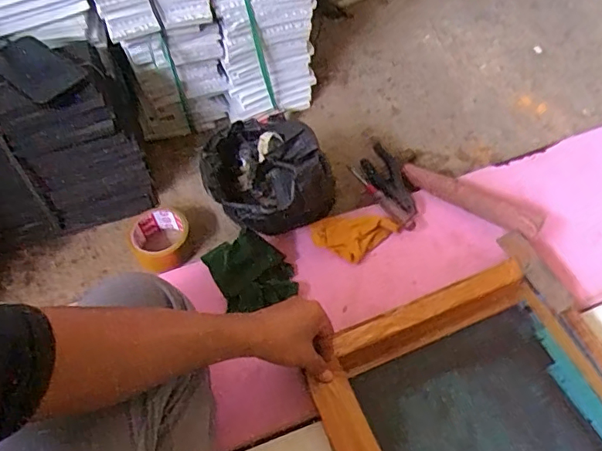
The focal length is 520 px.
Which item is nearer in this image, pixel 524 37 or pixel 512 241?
pixel 512 241

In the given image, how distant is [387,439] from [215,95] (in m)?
0.612

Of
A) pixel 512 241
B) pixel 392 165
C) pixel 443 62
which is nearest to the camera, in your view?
pixel 512 241

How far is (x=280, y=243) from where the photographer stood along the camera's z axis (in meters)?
0.770

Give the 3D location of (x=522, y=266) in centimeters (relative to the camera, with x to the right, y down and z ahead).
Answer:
(30.0, 5.5, 70.5)

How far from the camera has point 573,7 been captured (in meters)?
1.086

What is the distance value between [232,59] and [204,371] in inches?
21.19

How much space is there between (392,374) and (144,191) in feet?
1.517

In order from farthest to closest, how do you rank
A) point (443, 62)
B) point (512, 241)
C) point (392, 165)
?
point (443, 62) → point (392, 165) → point (512, 241)

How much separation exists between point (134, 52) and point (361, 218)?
1.410ft

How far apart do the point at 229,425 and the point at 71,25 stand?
614mm

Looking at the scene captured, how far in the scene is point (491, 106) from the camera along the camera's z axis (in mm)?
945

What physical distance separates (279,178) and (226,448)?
1.136 feet

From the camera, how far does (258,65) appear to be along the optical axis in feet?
2.892

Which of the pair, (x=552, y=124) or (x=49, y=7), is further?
(x=552, y=124)

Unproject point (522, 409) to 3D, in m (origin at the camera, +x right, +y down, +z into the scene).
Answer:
(0.272, 0.226, 0.640)

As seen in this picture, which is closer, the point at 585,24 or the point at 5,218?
the point at 5,218

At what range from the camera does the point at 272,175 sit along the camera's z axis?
0.709 metres

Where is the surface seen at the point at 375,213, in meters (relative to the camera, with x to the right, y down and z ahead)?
(0.114, -0.018, 0.798)

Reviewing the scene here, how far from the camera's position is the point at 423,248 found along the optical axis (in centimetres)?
76.8

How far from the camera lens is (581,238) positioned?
0.764 m

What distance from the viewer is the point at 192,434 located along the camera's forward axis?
0.530m

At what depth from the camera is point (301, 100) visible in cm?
95.2
